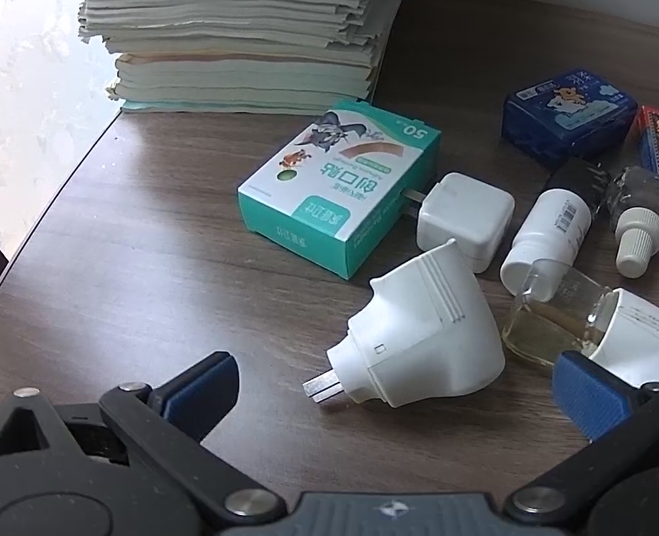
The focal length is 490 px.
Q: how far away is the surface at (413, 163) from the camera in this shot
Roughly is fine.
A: roughly 26 centimetres
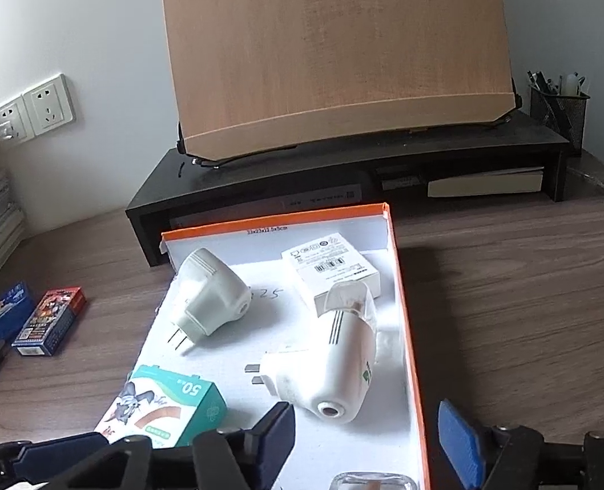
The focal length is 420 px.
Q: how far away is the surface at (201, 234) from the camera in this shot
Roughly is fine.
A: roughly 42 centimetres
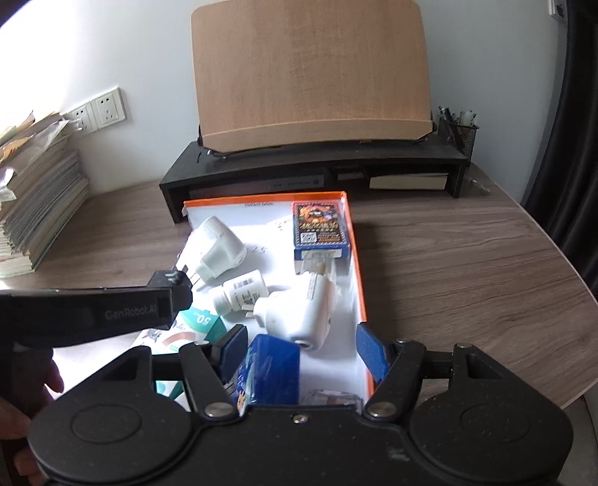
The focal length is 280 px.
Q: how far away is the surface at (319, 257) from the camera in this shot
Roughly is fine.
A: roughly 29 centimetres
